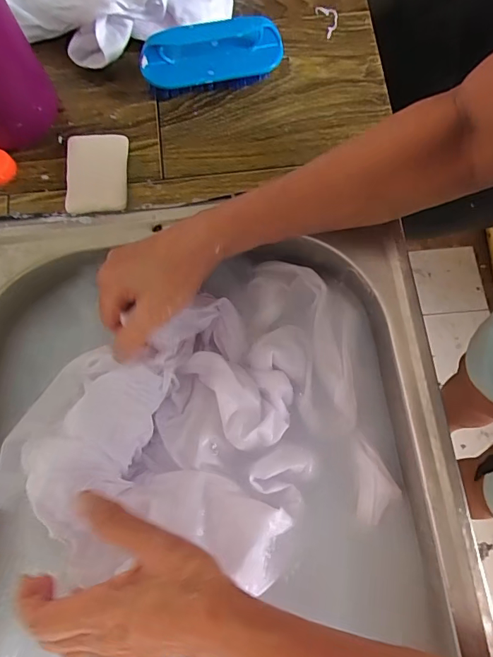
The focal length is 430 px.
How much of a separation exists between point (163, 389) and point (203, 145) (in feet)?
0.739

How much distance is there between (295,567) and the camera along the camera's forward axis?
33.6cm

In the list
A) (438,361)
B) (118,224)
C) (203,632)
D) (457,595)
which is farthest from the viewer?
(438,361)

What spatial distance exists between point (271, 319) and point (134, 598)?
229 mm

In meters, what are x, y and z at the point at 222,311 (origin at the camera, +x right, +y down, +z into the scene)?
(-0.021, -0.015, 0.385)

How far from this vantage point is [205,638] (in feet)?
0.823

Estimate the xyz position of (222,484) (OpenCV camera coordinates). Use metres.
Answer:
(-0.019, 0.125, 0.347)

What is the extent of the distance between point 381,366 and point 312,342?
0.214 feet

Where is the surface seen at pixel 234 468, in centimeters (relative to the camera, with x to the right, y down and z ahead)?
(-1.0, 11.4, 35.1)

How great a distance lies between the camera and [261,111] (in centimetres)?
40.7

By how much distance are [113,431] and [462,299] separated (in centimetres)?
116.0

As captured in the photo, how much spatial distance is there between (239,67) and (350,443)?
345mm

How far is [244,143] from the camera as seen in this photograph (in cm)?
39.7

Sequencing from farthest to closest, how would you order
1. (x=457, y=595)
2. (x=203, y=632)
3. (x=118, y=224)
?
(x=118, y=224) > (x=457, y=595) > (x=203, y=632)

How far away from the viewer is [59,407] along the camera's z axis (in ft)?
1.186

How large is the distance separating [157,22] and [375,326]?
34.5 centimetres

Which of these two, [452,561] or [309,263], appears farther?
[309,263]

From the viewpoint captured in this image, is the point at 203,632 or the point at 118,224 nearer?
the point at 203,632

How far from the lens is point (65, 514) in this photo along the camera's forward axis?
0.316 m

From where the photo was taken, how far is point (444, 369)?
1.182m

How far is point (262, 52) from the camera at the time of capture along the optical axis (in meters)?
0.391

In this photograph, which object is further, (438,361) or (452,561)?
(438,361)

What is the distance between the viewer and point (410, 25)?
0.878m
